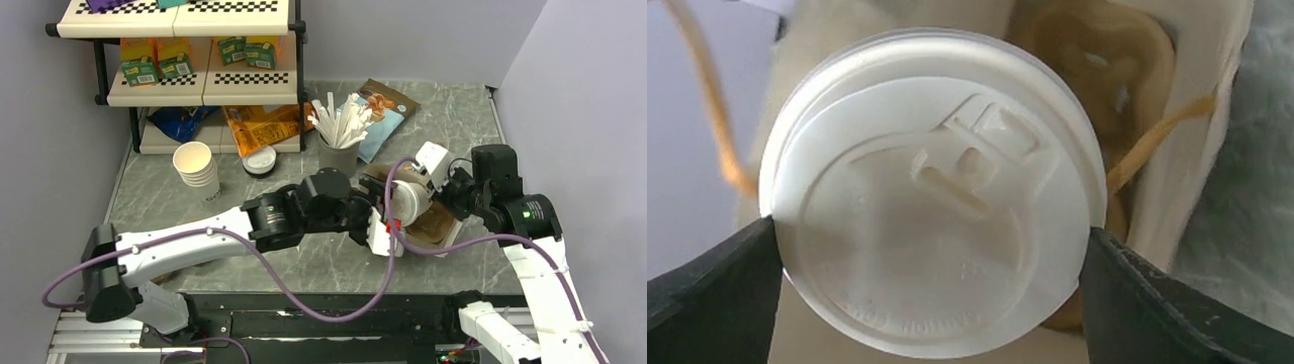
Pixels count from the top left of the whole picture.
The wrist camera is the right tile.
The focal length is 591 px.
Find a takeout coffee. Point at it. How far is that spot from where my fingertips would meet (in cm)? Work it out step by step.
Where the fingertips would meet: pixel (935, 239), depth ~ 14.9 cm
Takeout coffee: pixel (931, 203), depth ~ 13.7 cm
Forward = object depth - fingertip depth = 13.7 - 14.9 = -1.2 cm
Right of the fingertips ~ 0.0 cm
Down from the fingertips ~ -1.0 cm
Total distance = sqrt(forward**2 + right**2 + down**2) = sqrt((-1.2)**2 + 0.0**2 + (-1.0)**2) = 1.6 cm
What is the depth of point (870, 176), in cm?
13.6
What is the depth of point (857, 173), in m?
0.136
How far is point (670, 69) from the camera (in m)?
0.742
